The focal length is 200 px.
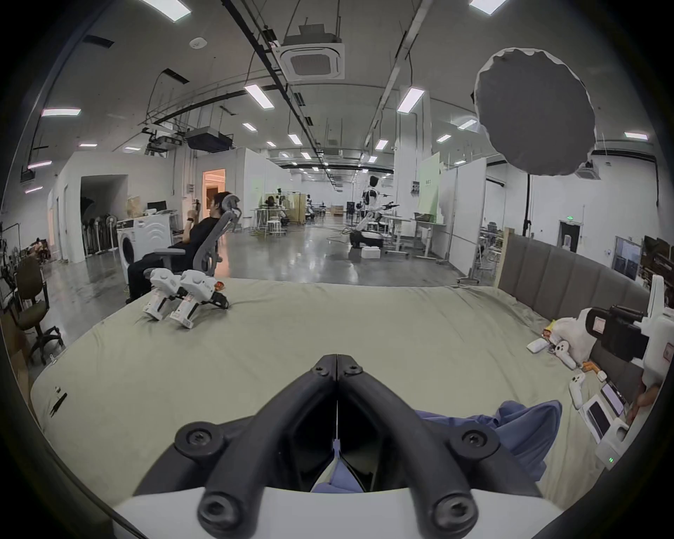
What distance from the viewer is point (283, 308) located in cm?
72.0

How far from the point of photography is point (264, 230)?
18.250 ft

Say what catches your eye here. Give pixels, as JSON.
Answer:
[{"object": "blue short-sleeved shirt", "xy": [510, 430]}]

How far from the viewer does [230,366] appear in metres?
0.413

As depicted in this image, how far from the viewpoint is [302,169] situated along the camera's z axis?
667.1 cm

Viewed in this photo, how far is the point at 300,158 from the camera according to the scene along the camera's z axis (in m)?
6.781

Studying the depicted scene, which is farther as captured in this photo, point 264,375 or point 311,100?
point 311,100

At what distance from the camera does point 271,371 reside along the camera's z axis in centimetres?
42.0

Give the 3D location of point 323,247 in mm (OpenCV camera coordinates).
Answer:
(-309, -473, 4182)

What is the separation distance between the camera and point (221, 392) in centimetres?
33.0

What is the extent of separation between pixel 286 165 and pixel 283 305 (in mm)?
7461

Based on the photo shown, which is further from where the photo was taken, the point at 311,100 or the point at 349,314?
the point at 311,100

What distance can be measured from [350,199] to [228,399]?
724.4 centimetres

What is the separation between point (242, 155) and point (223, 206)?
588.6cm

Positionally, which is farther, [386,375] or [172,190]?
[172,190]

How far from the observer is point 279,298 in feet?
2.625

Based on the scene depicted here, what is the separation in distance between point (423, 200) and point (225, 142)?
6432 mm

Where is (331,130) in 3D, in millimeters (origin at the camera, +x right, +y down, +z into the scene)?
(-239, -5373, 6467)
